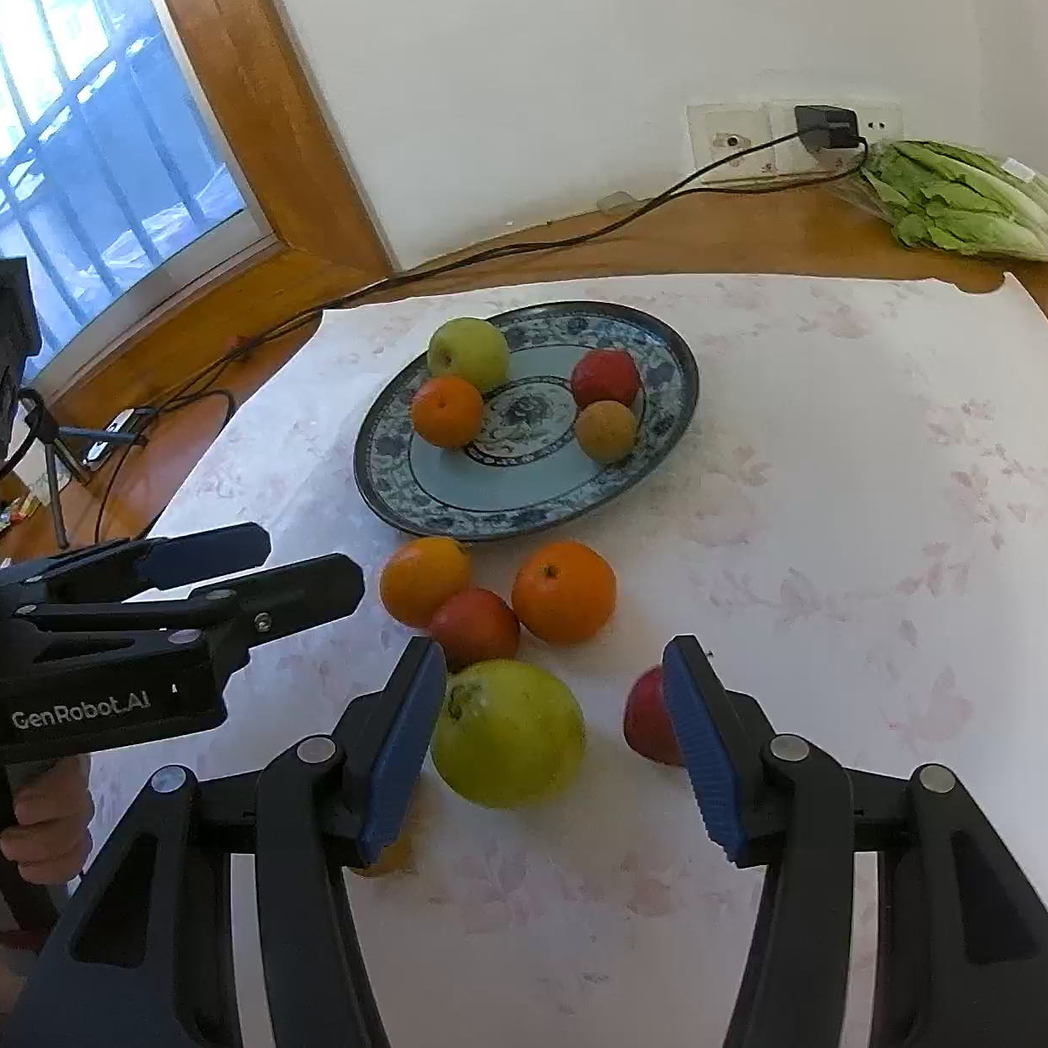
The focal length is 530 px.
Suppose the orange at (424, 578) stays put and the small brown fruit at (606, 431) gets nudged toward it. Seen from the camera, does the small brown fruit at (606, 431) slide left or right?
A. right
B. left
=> B.
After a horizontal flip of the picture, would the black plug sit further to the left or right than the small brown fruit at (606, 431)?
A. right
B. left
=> B.
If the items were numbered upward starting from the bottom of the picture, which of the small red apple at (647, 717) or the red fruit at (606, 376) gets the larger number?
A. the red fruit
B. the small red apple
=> A.
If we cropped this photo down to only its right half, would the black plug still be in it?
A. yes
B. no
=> A.
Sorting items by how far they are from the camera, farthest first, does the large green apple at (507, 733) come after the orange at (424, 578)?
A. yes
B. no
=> A.
